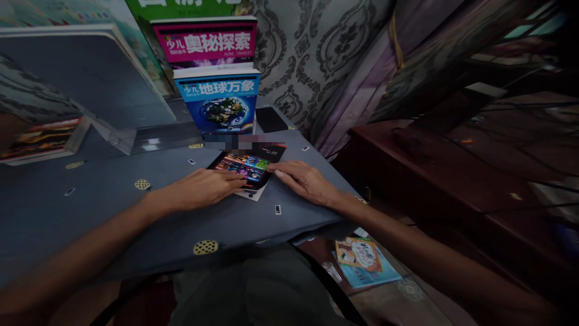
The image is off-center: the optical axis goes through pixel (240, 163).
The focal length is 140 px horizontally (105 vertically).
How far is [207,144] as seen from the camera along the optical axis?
0.404m

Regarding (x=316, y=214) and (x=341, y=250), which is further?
(x=341, y=250)

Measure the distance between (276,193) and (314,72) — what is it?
0.729 metres

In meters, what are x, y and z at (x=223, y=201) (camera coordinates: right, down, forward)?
(-0.035, 0.102, 0.287)

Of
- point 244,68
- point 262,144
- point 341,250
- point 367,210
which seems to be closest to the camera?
point 367,210

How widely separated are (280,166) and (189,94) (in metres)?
0.245

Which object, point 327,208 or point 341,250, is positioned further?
point 341,250

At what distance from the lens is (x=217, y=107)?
30.8cm

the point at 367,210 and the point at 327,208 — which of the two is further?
the point at 327,208

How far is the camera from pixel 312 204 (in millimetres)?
276

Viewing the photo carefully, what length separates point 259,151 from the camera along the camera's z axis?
0.368 meters

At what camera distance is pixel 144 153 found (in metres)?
0.391

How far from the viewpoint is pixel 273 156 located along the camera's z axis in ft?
1.162

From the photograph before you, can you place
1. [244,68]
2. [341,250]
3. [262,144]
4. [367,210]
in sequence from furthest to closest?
[341,250] → [262,144] → [244,68] → [367,210]

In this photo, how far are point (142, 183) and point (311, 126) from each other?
3.266 ft

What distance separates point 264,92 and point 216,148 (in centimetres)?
48.3

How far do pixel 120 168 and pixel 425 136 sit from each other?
80.5 centimetres

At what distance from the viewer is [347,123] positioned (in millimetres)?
812

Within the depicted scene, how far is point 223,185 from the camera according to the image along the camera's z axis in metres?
0.218

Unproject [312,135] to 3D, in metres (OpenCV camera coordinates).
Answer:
(0.488, -0.244, 0.980)

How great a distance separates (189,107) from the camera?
29.2cm

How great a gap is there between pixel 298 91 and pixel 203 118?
0.608 meters

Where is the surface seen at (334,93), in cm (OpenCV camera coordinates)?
(48.2, -47.2, 73.7)
